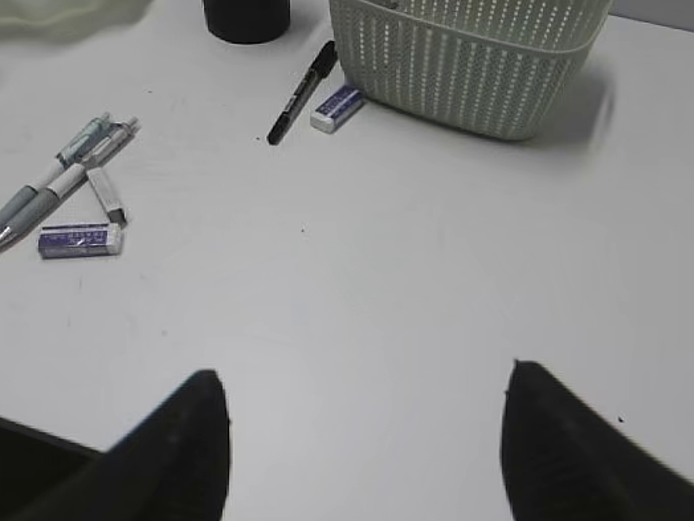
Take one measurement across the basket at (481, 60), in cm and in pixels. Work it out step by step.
Actual size ~ 18.5 cm
Edge pixels: (342, 63), (582, 63)
Apparent size = 582 - 342 = 240 px
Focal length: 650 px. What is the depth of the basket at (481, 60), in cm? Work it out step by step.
Distance from the camera = focal length * actual size / apparent size = 650 * 18.5 / 240 = 50.1 cm
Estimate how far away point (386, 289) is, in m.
0.42
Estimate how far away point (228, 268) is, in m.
0.43
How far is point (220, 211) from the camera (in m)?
0.46
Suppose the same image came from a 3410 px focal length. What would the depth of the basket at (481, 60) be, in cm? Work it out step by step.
Distance from the camera = focal length * actual size / apparent size = 3410 * 18.5 / 240 = 262.9 cm
